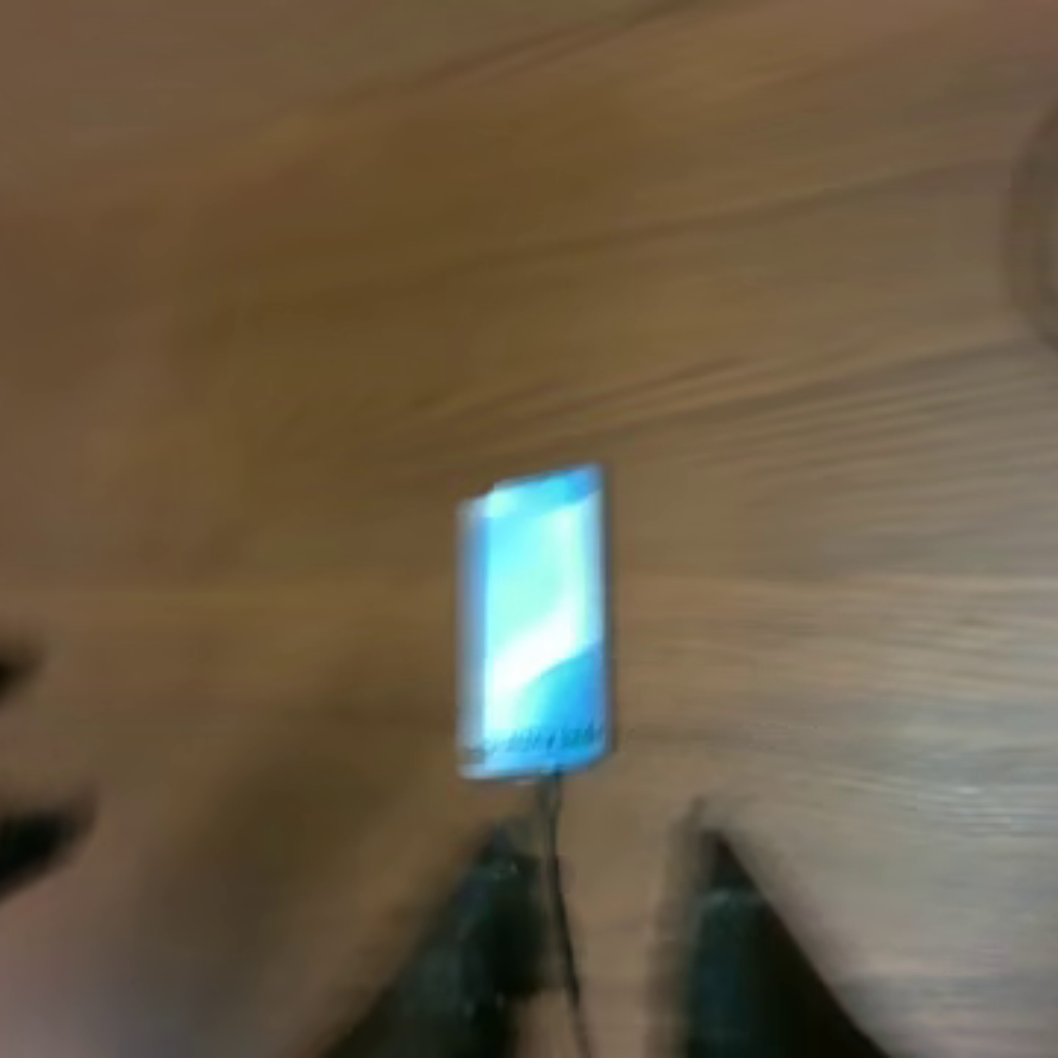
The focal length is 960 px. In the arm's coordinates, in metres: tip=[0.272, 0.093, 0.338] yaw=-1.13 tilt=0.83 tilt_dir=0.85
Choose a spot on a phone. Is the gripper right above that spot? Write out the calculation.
Phone: at (533, 556)
Spot straight below the gripper: (954, 845)
Gap right in the picture ≈ -0.207 m
Gap up in the picture ≈ 0.147 m
Picture right, in the arm's axes = (cos(yaw), sin(yaw)) = (cos(-1.13), sin(-1.13)) = (0.427, -0.904)
Picture up, in the arm's axes = (-sin(yaw), cos(yaw)) = (0.904, 0.427)
Move = gap right · picture right + gap up · picture up = -0.207 · (0.427, -0.904) + 0.147 · (0.904, 0.427) = (0.044, 0.250) m
New position = tip + move = (0.272, 0.093) + (0.044, 0.250) = (0.316, 0.343) m
Length of the move = √(0.044² + 0.250²) = 0.254 m
Lined up (within 0.02 m)? 0.254 ≥ 0.02, so no
